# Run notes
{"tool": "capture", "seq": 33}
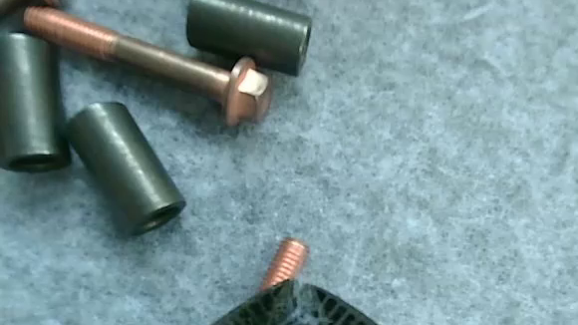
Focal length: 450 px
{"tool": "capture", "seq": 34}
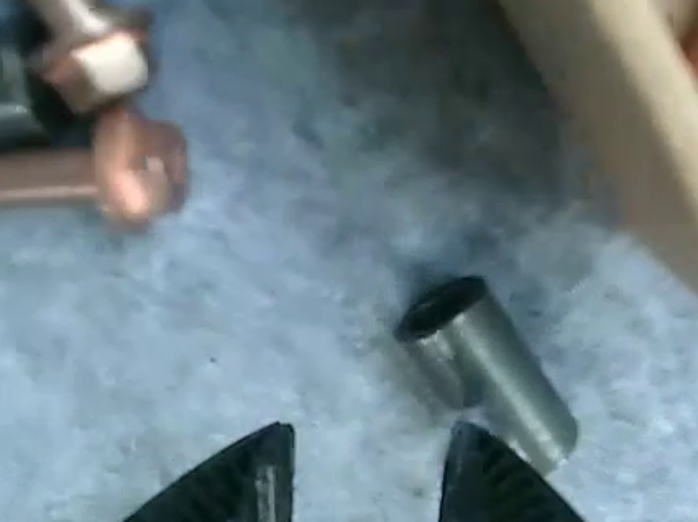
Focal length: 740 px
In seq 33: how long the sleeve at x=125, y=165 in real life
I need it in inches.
1.4
